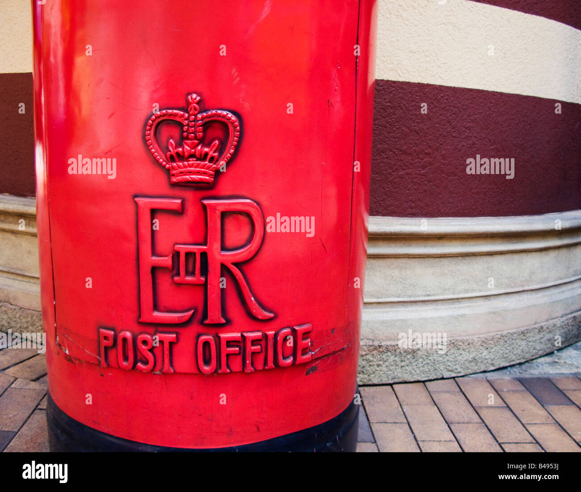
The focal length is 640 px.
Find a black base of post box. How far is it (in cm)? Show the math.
Location: (295, 443)
Endpoints: (48, 435), (355, 435)
Size in pixels = 355 - 48 = 307 px
Real size ≈ 48.6 cm
Distance from the camera = focal length * real size / size in pixels = 640 * 48.6 / 307 = 101.3 cm
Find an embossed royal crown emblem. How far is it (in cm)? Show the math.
Location: (194, 143)
Endpoints: (153, 154), (239, 131)
Size in pixels = sqrt((239 - 153)^2 + (154 - 131)^2) = 89 px
Real size ≈ 12.1 cm
Distance from the camera = focal length * real size / size in pixels = 640 * 12.1 / 89 = 87.0 cm
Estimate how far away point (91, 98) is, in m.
0.892
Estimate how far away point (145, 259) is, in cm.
89.4
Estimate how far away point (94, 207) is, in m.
0.915
